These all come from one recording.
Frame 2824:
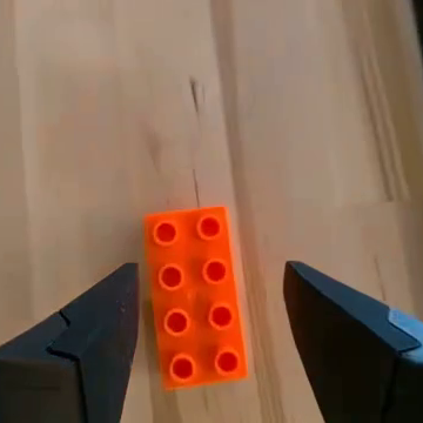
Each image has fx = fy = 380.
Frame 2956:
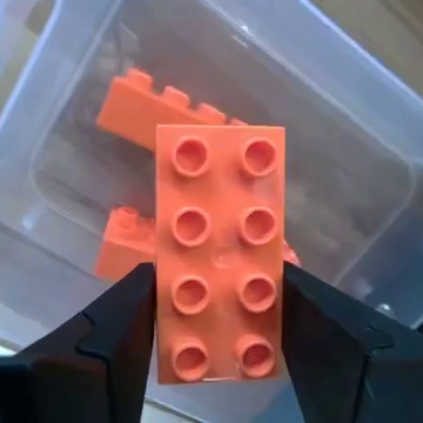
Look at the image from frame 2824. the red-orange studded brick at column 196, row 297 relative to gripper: 0.2 inches left, then 0.8 inches down, then 0.9 inches forward
